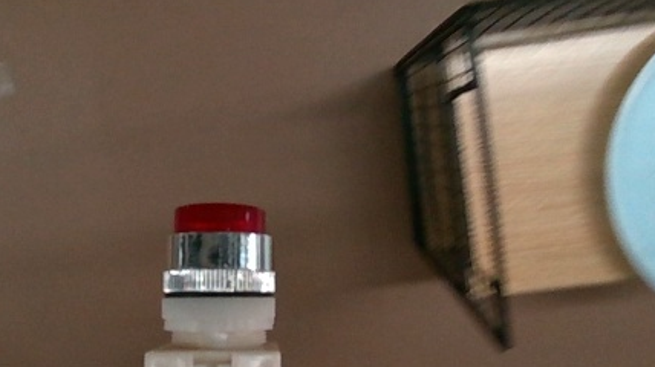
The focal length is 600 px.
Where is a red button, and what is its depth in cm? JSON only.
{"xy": [211, 216], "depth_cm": 14.3}
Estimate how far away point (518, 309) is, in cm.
51.0
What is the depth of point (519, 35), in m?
0.330
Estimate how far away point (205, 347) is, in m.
0.137
